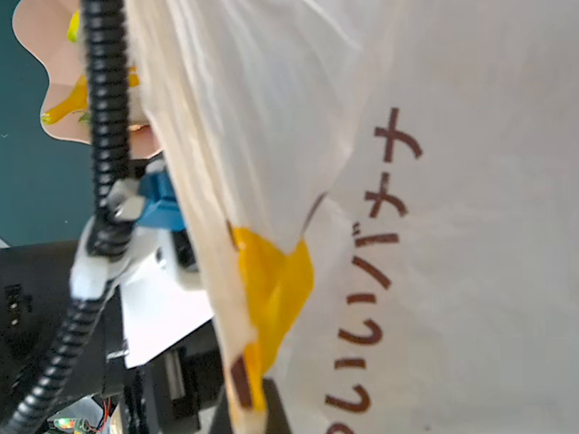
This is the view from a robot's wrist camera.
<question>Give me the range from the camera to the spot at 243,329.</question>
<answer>~91 millimetres</answer>
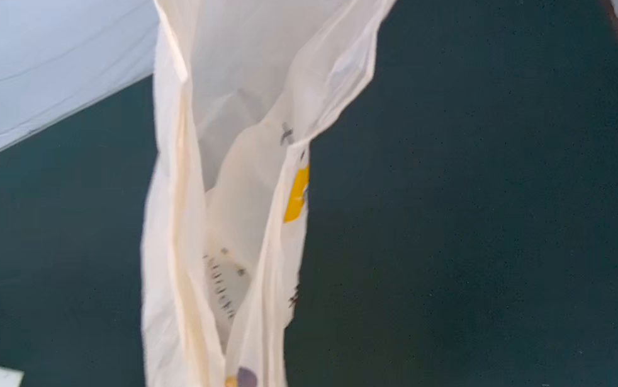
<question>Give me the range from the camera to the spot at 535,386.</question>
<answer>~326 millimetres</answer>
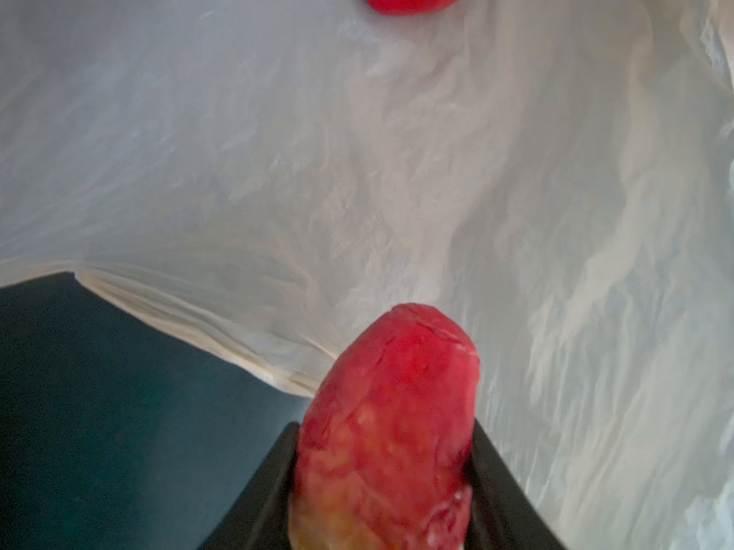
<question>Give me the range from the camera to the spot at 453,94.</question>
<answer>~172 millimetres</answer>
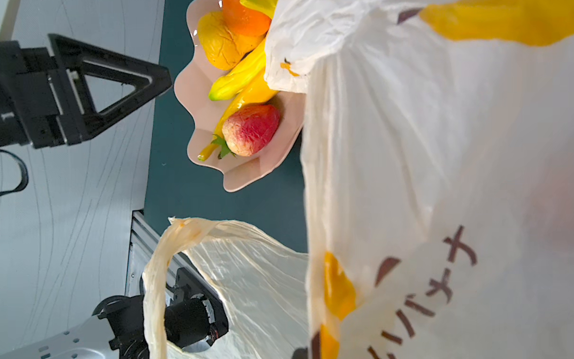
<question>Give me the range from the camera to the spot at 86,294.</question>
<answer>~759 millimetres</answer>
